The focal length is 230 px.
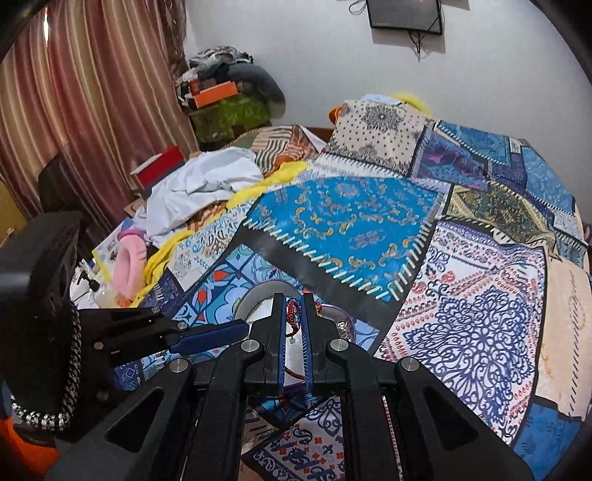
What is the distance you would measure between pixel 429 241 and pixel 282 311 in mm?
211

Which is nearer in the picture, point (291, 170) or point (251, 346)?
point (251, 346)

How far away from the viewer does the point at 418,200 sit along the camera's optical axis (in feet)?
1.017

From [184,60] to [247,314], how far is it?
2207 mm

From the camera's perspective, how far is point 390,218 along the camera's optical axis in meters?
0.262

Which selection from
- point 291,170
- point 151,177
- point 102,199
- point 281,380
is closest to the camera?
point 281,380

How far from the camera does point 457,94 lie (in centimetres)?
78.2

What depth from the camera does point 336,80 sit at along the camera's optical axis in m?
1.152

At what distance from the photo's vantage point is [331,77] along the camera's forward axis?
1.146m

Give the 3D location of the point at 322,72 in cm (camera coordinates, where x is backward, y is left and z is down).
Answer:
(-114.8, -22.2, -110.0)

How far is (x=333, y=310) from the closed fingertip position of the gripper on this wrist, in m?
0.058

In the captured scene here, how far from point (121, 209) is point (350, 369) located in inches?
68.97

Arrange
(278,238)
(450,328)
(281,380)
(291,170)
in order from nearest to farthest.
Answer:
1. (281,380)
2. (450,328)
3. (278,238)
4. (291,170)

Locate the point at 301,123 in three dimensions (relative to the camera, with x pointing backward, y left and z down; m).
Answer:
(-1.529, -0.101, -0.904)

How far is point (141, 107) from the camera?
119.7 cm

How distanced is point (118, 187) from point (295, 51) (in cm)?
151.8

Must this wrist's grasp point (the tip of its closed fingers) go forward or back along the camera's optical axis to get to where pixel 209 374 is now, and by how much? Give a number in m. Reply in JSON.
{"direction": "back", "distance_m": 0.063}

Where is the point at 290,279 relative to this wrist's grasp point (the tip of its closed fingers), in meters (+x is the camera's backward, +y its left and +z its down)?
(-0.105, -0.001, -0.001)

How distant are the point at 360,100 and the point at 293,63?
107.7 centimetres

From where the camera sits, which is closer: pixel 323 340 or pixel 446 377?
pixel 323 340

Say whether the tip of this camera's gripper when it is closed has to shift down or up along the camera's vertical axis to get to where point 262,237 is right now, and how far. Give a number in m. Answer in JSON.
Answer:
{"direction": "up", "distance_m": 0.045}

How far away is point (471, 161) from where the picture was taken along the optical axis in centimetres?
41.2

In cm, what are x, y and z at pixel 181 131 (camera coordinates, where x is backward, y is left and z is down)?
(-145.9, 81.6, -86.3)

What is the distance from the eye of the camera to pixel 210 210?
630 millimetres

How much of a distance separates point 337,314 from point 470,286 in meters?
0.142

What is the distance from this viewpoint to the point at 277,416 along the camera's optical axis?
140 mm

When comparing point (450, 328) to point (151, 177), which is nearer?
point (450, 328)
